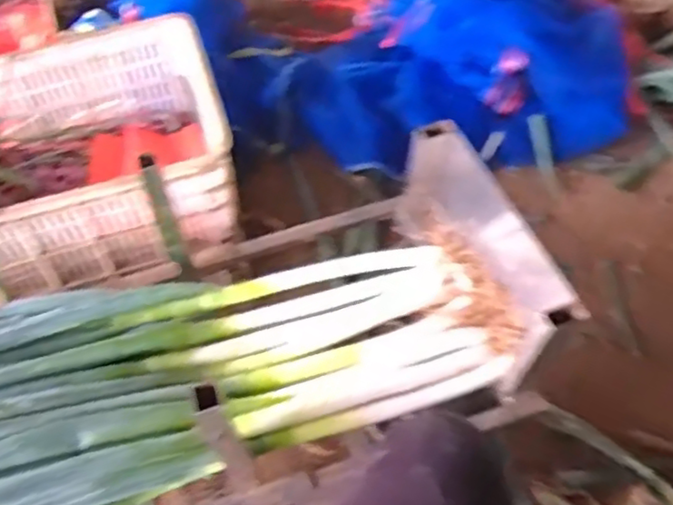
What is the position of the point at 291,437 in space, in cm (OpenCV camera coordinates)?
(-5.3, 20.4, 71.7)

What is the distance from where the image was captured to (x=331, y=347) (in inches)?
30.81

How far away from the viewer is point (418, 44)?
50.54 inches

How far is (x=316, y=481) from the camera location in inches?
27.95

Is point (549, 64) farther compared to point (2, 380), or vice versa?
point (549, 64)

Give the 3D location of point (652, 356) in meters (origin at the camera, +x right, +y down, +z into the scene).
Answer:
(0.446, 0.149, 0.991)

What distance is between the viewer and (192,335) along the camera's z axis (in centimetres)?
77.0

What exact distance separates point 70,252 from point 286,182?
455mm

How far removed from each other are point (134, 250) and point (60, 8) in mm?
654

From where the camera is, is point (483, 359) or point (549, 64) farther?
point (549, 64)

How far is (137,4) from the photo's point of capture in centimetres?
119.7

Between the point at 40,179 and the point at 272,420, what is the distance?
62.7 centimetres

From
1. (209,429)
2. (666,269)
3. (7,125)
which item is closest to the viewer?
(209,429)

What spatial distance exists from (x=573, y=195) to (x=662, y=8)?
1.511 feet

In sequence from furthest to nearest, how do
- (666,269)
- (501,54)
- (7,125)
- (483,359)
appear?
(501,54), (666,269), (7,125), (483,359)

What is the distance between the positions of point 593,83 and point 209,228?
0.755m

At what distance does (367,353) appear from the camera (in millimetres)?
780

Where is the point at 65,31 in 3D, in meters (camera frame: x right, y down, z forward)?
(-0.513, -0.418, 1.178)

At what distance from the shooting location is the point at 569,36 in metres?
1.221

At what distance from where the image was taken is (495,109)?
49.50 inches

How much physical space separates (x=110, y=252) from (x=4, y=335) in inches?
8.15

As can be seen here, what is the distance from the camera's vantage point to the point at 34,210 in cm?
81.0
